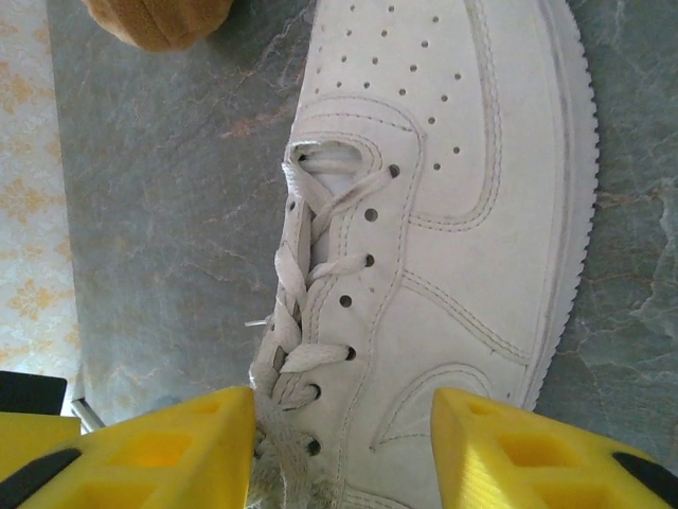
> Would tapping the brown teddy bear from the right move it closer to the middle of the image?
No
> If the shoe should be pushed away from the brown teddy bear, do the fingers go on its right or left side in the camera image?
Left
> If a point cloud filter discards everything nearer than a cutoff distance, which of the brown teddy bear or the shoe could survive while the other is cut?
The brown teddy bear
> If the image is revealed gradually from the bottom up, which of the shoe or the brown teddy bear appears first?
The shoe
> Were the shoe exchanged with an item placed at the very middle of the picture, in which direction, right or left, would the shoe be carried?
Left
